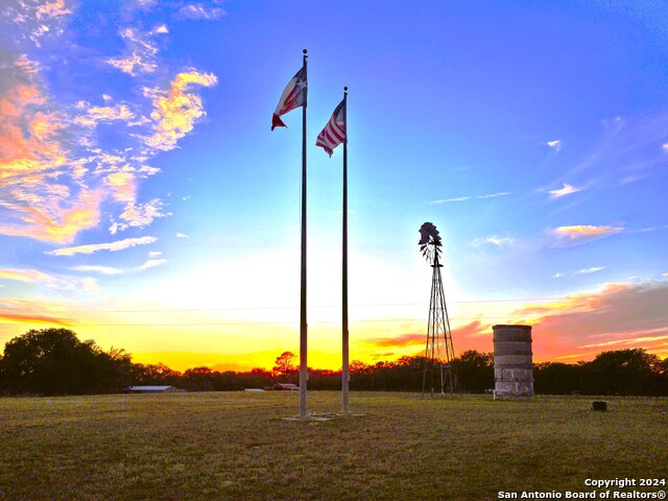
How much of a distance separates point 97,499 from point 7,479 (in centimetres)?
283

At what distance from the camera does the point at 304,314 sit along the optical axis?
2405 cm

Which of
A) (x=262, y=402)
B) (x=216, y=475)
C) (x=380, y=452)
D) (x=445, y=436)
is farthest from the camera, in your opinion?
(x=262, y=402)

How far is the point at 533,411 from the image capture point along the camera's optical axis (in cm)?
3097

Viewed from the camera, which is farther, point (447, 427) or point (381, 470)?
point (447, 427)

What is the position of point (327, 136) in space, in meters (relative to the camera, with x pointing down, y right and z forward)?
(-5.03, -0.30, 27.11)

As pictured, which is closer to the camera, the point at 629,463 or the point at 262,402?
the point at 629,463

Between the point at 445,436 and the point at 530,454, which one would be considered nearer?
the point at 530,454

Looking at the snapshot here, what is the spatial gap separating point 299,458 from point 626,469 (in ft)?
23.7

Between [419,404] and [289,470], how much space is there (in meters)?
26.8

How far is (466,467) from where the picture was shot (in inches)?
526

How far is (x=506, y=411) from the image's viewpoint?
31094 mm

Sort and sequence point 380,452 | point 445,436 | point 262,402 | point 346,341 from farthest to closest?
point 262,402 > point 346,341 > point 445,436 > point 380,452

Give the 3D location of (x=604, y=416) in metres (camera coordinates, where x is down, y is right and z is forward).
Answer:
(7.38, 12.01, 27.31)

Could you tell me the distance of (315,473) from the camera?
42.5 feet

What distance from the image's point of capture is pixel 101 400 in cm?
5378

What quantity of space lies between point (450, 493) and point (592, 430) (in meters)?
11.3

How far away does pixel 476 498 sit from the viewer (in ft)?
35.5

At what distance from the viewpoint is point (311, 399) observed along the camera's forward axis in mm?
47094

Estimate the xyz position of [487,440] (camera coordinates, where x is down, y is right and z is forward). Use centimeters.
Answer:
(536, 433, 1733)

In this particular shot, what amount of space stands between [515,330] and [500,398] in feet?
17.9

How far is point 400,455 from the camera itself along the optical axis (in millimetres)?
15023

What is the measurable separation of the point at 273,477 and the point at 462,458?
4.57 meters
